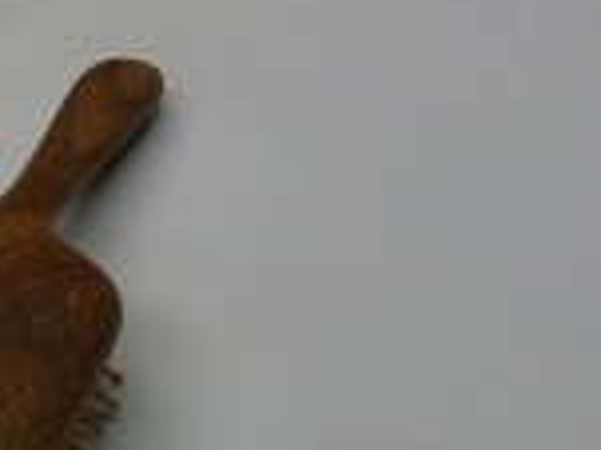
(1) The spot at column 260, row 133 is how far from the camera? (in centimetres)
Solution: 29.4 cm.
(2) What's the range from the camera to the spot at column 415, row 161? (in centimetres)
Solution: 28.3 cm.
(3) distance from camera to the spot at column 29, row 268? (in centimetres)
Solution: 19.5 cm.
